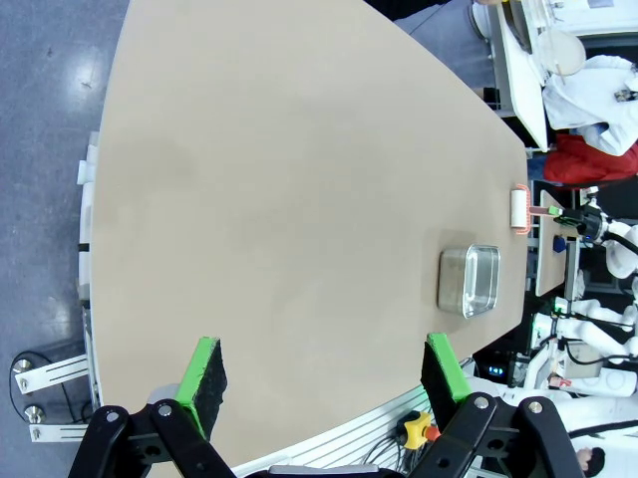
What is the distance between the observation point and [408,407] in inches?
33.35

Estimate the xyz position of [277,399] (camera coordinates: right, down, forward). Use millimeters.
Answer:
(-43, 168, 365)

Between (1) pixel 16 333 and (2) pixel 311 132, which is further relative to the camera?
(1) pixel 16 333

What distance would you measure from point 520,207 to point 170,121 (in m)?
0.928

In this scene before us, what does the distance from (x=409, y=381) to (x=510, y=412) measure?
49.7cm

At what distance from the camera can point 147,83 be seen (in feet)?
0.842

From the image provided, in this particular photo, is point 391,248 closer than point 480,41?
Yes

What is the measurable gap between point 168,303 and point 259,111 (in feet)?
0.658

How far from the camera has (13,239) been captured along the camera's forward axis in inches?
29.93

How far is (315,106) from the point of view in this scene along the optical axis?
388mm

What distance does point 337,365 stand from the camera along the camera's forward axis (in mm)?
429

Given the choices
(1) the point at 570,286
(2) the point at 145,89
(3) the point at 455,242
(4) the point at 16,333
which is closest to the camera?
(2) the point at 145,89

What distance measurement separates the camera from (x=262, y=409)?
13.83 inches

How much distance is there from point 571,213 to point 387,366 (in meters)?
0.755

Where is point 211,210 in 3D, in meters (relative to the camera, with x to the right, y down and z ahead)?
(-0.093, -0.030, 0.308)

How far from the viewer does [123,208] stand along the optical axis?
0.253 metres

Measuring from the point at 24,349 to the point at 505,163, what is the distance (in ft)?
4.823

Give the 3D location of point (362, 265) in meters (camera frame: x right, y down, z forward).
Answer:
(0.057, 0.026, 0.454)

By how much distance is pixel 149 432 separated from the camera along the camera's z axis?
0.090 metres

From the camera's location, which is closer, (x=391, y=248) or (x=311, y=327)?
(x=311, y=327)

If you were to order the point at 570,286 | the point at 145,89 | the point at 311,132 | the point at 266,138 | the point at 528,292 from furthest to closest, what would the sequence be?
the point at 570,286, the point at 528,292, the point at 311,132, the point at 266,138, the point at 145,89

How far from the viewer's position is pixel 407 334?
0.537 m

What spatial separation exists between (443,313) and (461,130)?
359 mm
